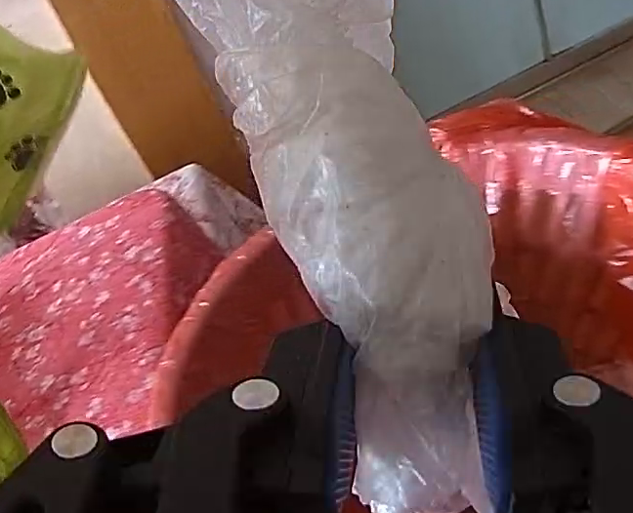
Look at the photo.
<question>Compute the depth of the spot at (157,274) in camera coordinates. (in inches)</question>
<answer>It's roughly 14.4 inches from the lens.</answer>
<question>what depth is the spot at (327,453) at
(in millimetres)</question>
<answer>Its depth is about 77 millimetres.</answer>
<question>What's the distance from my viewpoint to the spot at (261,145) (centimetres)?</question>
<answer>It's 10.6 centimetres away.</answer>
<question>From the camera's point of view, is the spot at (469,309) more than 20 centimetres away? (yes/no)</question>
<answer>no</answer>
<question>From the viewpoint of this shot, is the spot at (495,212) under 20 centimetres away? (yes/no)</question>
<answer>no</answer>
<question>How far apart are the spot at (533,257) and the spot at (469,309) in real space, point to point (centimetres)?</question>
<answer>I'd say 27.4 centimetres.</answer>
